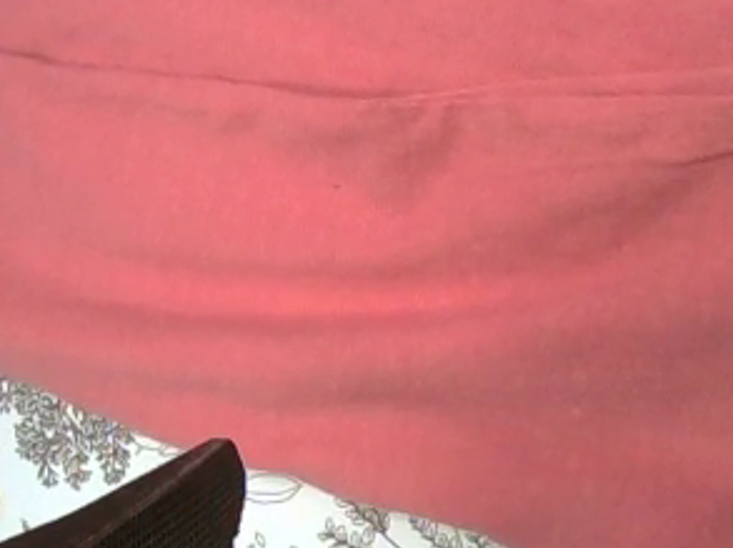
How far away does the spot at (484, 188) sit from the point where this was shot? 240 mm
Compute the depth of the spot at (56, 321) in camera coordinates. 315 mm
Compare the spot at (569, 311) with the spot at (98, 243): which one is closer to the camera? the spot at (569, 311)
From where this photo was taken, how far away is the spot at (651, 304)? 219 mm
In this picture, how far from the camera is the spot at (626, 431)? 224 mm
